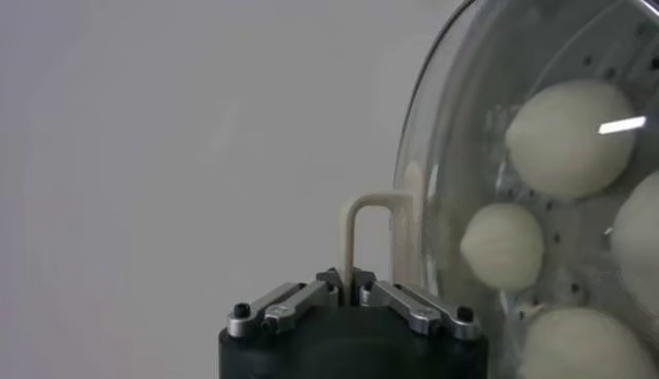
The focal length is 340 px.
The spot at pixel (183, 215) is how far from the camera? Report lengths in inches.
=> 19.6
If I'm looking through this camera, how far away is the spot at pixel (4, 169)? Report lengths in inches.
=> 19.3
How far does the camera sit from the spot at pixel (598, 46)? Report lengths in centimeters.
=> 23.8
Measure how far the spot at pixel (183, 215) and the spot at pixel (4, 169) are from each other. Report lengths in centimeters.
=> 26.8
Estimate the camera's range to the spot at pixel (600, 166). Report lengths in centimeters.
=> 22.9
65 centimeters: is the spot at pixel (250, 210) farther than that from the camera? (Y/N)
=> N
